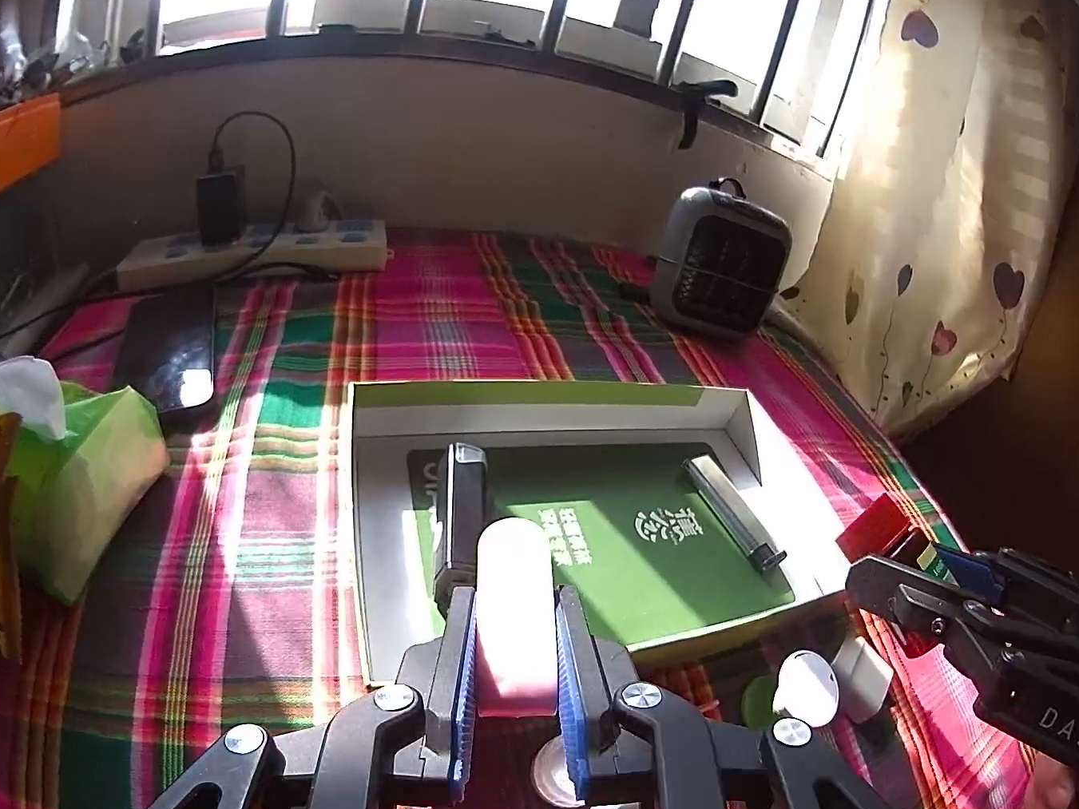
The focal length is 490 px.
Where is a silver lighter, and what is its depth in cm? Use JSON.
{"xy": [734, 509], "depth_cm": 24.6}
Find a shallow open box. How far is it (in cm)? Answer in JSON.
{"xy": [553, 403], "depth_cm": 26.1}
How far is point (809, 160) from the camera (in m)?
0.477
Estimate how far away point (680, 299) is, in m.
0.396
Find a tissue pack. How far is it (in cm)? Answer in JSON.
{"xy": [88, 490], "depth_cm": 14.9}
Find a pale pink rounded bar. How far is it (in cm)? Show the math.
Location: (513, 611)
Opposite edges: (477, 618), (553, 617)
Size in pixels = sqrt((553 - 477)^2 + (618 - 617)^2) = 76 px
Actual size ≈ 1.8 cm
Depth = focal length * actual size / size in pixels = 490 * 1.8 / 76 = 11.6 cm
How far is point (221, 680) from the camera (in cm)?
15.0
